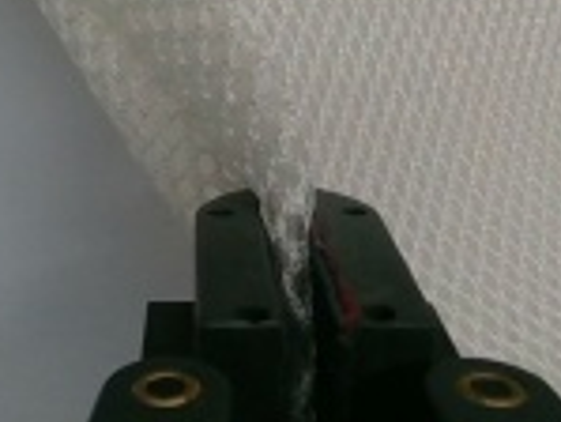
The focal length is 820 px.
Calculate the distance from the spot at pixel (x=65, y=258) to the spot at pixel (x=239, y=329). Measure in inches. 3.0
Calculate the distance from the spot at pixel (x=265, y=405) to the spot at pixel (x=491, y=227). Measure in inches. 3.6
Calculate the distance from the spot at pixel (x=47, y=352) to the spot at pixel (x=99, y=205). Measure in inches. 1.2
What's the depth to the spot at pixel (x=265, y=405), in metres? 0.078
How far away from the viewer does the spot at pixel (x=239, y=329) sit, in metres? 0.076
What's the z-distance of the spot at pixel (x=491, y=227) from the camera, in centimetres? 15.9
